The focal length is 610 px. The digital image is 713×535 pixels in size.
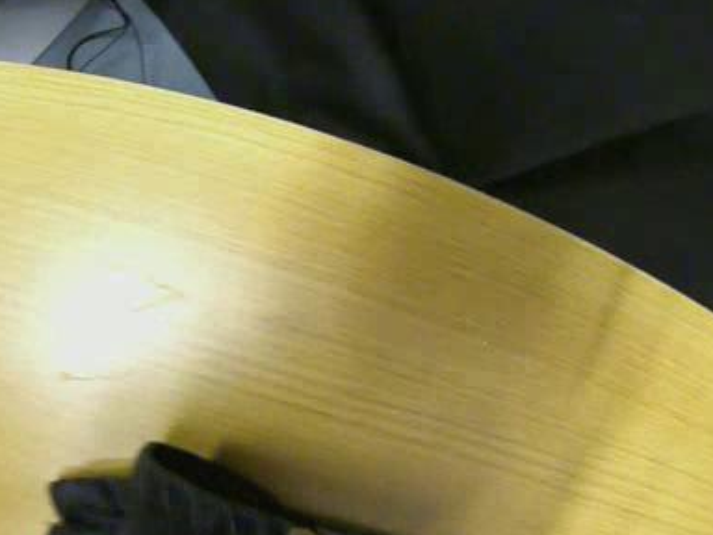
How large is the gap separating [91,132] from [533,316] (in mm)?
184

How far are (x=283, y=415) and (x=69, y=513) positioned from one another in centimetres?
9.2

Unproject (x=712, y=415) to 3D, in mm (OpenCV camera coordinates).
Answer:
(175, 67, 244)

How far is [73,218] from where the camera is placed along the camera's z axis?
19.8 cm

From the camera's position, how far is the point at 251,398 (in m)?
0.206

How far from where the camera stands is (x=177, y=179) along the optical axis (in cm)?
20.6

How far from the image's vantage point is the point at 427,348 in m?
0.219

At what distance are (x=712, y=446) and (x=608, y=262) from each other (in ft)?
0.390

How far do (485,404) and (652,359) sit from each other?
8.4cm

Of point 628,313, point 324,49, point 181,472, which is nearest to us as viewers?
point 181,472

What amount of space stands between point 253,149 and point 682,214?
17.47 inches

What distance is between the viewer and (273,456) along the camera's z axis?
0.206m

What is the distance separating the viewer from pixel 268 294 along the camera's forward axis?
209mm

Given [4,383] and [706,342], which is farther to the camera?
[706,342]

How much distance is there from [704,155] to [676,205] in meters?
0.069

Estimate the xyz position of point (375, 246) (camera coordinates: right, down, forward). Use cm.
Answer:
(0.7, -0.9, 21.7)

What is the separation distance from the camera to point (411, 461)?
21.5 centimetres

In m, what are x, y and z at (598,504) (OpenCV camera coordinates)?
(0.112, 0.111, 0.231)

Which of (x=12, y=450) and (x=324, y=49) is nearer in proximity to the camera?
(x=12, y=450)

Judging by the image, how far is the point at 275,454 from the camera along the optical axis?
206 mm

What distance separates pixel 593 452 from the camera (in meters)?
0.230

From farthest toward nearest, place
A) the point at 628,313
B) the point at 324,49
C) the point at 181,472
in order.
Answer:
the point at 324,49 > the point at 628,313 > the point at 181,472

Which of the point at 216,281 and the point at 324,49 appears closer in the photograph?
the point at 216,281
